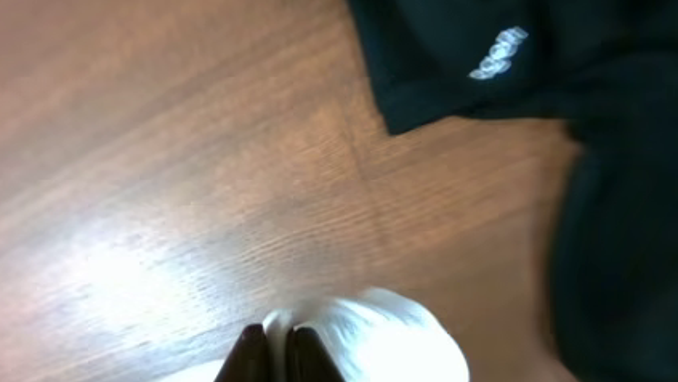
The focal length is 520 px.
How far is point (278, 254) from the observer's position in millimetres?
323

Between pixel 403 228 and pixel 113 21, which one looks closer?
pixel 403 228

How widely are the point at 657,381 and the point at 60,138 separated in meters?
0.397

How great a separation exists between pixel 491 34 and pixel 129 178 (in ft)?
0.855

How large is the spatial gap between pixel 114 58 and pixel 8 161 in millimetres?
130

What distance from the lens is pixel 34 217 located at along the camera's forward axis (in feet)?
1.275

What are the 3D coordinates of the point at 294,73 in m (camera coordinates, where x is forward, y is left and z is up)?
(0.326, 0.029, 0.075)

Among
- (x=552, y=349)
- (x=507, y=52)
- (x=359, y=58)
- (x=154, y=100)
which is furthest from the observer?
(x=154, y=100)

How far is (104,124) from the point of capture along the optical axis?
1.218ft

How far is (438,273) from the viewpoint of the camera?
29.4 cm

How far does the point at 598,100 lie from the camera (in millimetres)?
247

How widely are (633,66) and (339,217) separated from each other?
165 mm

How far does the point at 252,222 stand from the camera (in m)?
0.330

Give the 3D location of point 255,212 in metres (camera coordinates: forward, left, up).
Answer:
(0.329, 0.054, -0.014)

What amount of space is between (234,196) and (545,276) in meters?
0.185

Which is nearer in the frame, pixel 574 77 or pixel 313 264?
pixel 574 77

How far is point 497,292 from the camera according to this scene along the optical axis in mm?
284

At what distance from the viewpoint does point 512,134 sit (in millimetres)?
286

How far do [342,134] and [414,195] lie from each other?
0.056 meters

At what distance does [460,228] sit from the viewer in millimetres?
291

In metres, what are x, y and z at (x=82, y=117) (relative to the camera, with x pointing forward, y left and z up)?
(0.379, 0.197, 0.056)

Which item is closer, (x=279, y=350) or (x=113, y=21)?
(x=279, y=350)

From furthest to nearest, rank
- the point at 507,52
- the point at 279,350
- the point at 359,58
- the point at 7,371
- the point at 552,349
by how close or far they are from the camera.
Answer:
the point at 7,371, the point at 359,58, the point at 552,349, the point at 507,52, the point at 279,350
